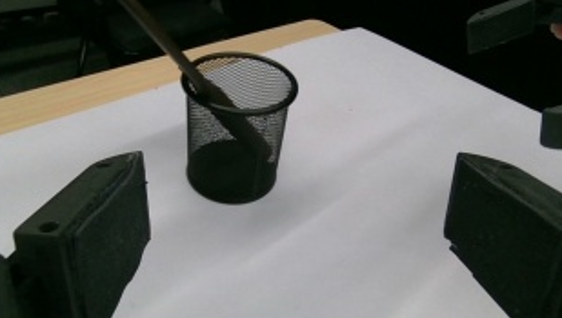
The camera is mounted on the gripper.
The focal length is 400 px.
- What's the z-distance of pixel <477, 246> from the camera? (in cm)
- The distance between the lens and pixel <477, 246> is 9.2 cm.
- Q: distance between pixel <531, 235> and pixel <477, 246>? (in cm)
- Pixel <531, 235> and pixel <477, 246> are 1.7 cm apart.
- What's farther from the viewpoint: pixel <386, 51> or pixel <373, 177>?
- Of pixel <386, 51> and pixel <373, 177>, the one sitting further away is pixel <386, 51>.
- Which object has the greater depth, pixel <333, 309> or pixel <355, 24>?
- Of the pair pixel <333, 309> and pixel <355, 24>, the one farther out is pixel <355, 24>.
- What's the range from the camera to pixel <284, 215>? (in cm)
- Looking through the camera, pixel <284, 215> is about 33.8 cm away.
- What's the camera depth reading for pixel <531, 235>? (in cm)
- The camera depth at pixel <531, 235> is 7.7 cm.
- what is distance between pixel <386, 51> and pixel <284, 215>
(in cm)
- Pixel <386, 51> and pixel <284, 215> sit about 38.8 cm from each other.
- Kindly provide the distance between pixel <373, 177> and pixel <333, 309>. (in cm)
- Taking depth into account, pixel <373, 177> and pixel <333, 309> are 15.6 cm apart.
